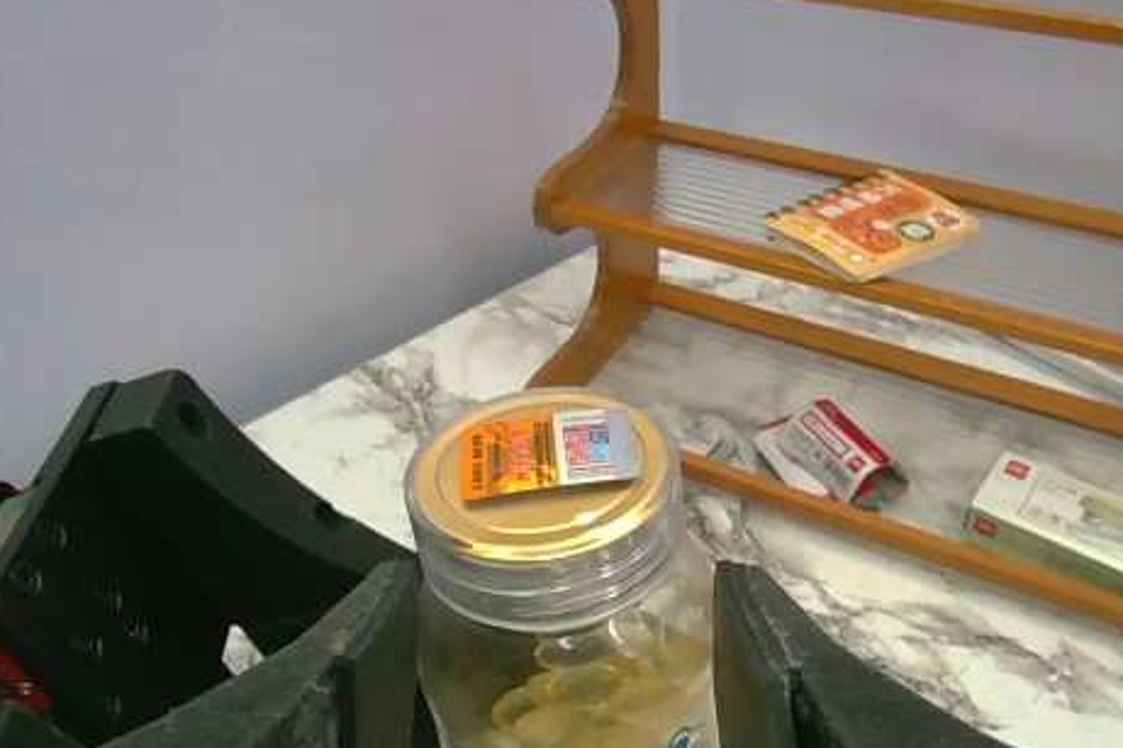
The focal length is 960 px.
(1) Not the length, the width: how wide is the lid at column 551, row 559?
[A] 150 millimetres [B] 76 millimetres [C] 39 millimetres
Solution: [C] 39 millimetres
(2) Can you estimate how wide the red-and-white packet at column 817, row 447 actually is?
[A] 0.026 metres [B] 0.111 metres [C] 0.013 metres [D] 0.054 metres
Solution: [D] 0.054 metres
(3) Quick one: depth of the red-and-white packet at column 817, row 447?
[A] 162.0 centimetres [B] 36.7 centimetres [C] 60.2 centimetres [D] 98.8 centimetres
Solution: [C] 60.2 centimetres
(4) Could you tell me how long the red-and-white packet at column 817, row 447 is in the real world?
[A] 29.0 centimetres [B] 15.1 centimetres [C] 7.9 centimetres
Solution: [C] 7.9 centimetres
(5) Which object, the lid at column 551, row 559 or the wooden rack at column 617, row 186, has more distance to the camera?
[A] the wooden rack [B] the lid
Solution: [A] the wooden rack
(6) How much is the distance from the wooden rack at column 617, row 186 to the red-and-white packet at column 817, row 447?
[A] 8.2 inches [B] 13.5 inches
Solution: [A] 8.2 inches
